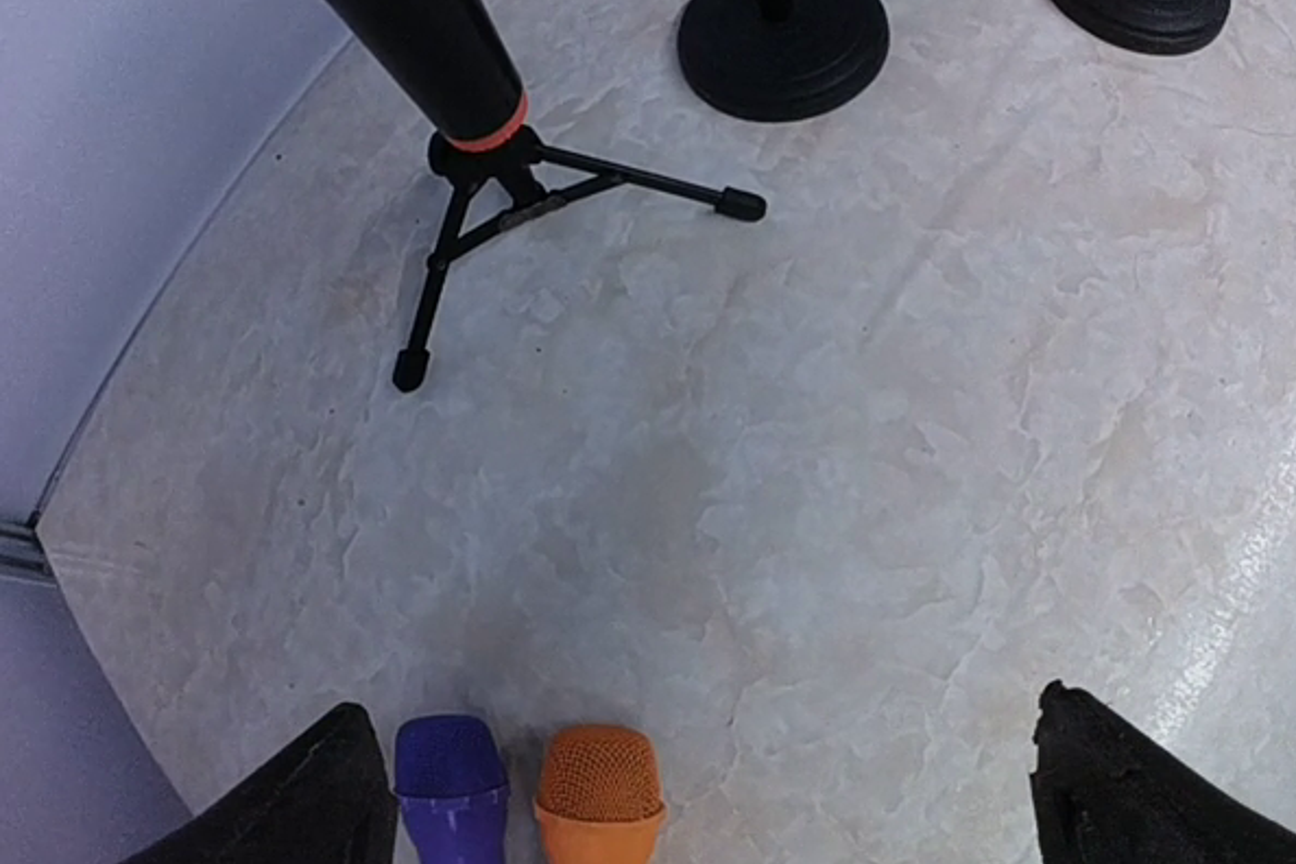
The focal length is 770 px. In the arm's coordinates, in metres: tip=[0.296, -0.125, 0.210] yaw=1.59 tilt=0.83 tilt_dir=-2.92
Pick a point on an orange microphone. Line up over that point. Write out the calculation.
Orange microphone: at (598, 804)
Spot straight below the gripper: (827, 672)
Gap right in the picture ≈ -0.078 m
Gap up in the picture ≈ -0.046 m
Picture right, in the arm's axes = (cos(yaw), sin(yaw)) = (cos(1.59), sin(1.59)) = (-0.019, 1.000)
Picture up, in the arm's axes = (-sin(yaw), cos(yaw)) = (-1.000, -0.019)
Move = gap right · picture right + gap up · picture up = -0.078 · (-0.019, 1.000) + (-0.046) · (-1.000, -0.019) = (0.047, -0.077) m
Target = tip + move = (0.296, -0.125) + (0.047, -0.077) = (0.343, -0.202) m
Length of the move = √(0.047² + (-0.077)²) = 0.090 m
Lined up to begin with (within 0.02 m)? 0.090 ≥ 0.02, so no
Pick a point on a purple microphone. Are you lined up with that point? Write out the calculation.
Purple microphone: at (452, 782)
Spot straight below the gripper: (827, 672)
Gap right in the picture ≈ -0.138 m
Gap up in the picture ≈ -0.043 m
Picture right, in the arm's axes = (cos(yaw), sin(yaw)) = (cos(1.59), sin(1.59)) = (-0.019, 1.000)
Picture up, in the arm's axes = (-sin(yaw), cos(yaw)) = (-1.000, -0.019)
Move = gap right · picture right + gap up · picture up = -0.138 · (-0.019, 1.000) + (-0.043) · (-1.000, -0.019) = (0.046, -0.137) m
Target = tip + move = (0.296, -0.125) + (0.046, -0.137) = (0.342, -0.262) m
Length of the move = √(0.046² + (-0.137)²) = 0.145 m
Lined up (within 0.02 m)? 0.145 ≥ 0.02, so no
